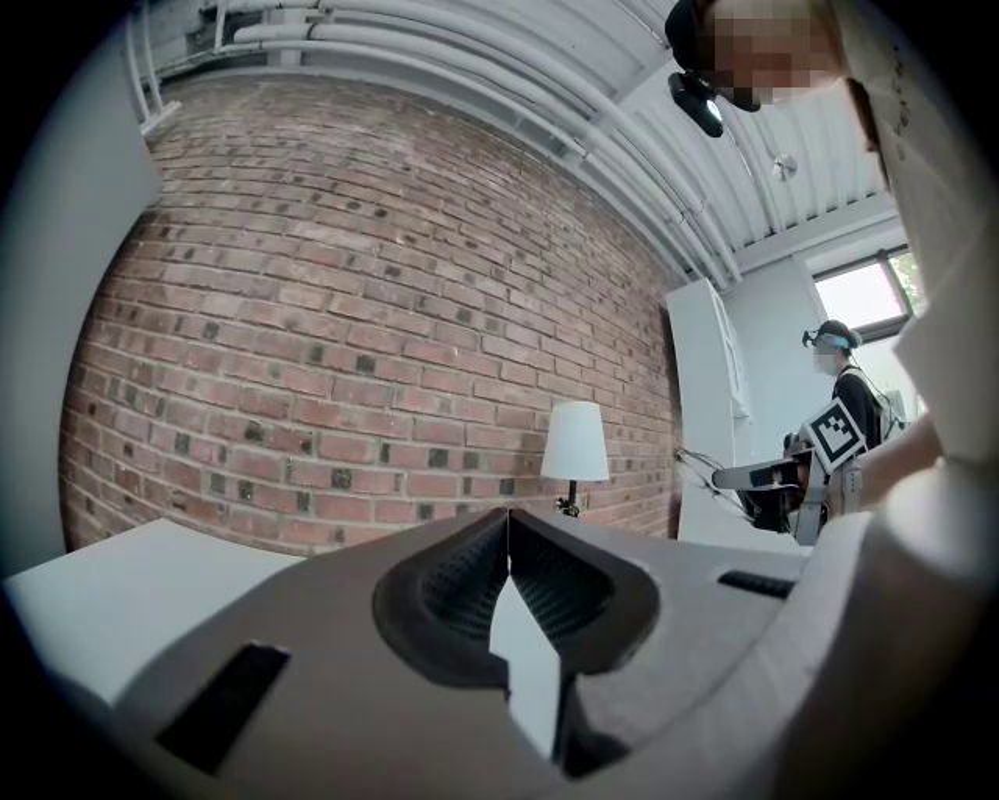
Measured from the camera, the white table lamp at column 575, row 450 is 476 mm away.
